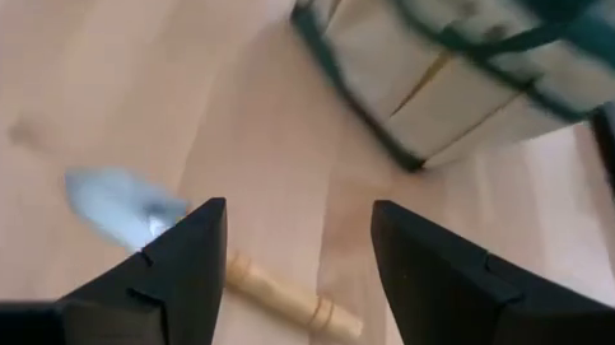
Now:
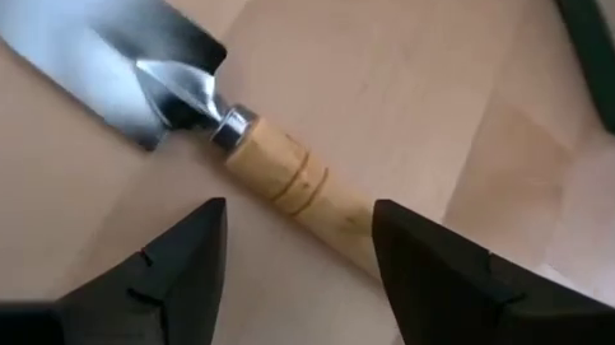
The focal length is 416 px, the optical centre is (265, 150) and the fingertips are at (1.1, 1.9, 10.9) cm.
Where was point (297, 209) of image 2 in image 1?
[237, 282]
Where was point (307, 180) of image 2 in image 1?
[239, 266]
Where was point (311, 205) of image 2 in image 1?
[244, 279]
